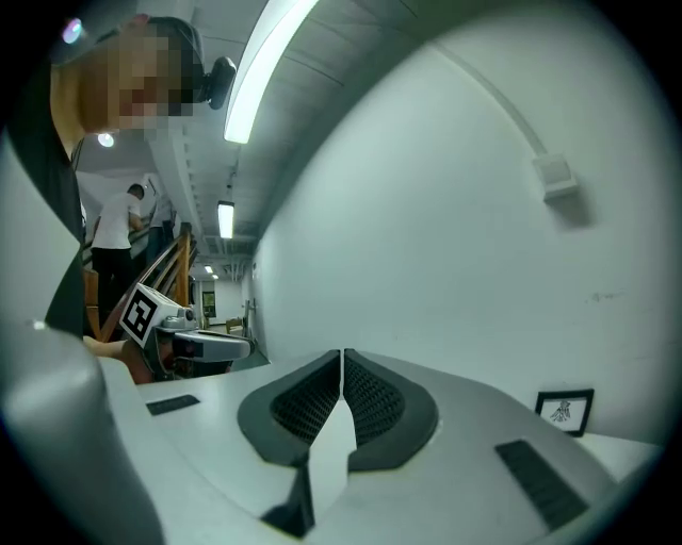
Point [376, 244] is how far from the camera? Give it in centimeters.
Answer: 60.7 cm
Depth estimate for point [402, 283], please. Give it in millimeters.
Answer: 518 mm
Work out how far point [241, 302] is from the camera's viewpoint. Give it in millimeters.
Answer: 4145 mm
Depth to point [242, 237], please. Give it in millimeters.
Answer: 2910 mm
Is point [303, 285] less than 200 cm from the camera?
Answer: yes
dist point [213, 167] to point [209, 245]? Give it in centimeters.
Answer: 233.2 cm
